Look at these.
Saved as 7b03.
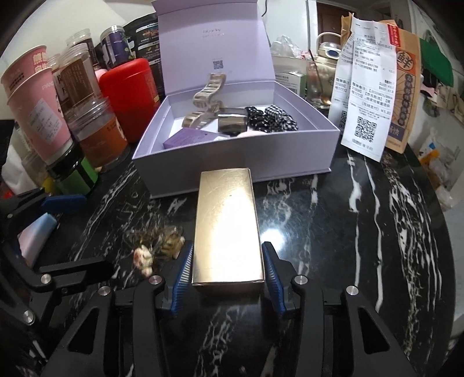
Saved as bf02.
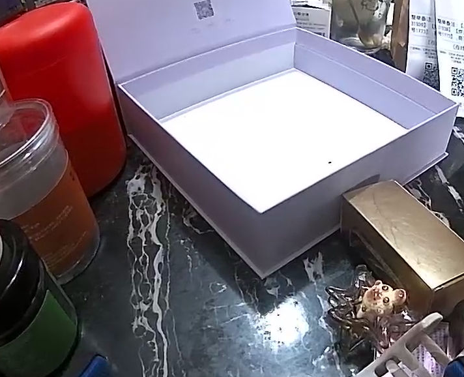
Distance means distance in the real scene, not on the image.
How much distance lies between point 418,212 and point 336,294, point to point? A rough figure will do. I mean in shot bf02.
Roughly 3 in in a straight line.
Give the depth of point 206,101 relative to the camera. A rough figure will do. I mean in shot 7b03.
It's roughly 10 in from the lens.
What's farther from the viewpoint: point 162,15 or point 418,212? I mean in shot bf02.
Point 162,15 is farther.
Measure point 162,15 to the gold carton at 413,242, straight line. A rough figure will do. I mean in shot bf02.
Approximately 12 in.
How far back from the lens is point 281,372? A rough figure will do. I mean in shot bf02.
Point 281,372 sits about 8 in away.
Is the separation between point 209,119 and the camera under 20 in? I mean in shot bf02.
Yes.
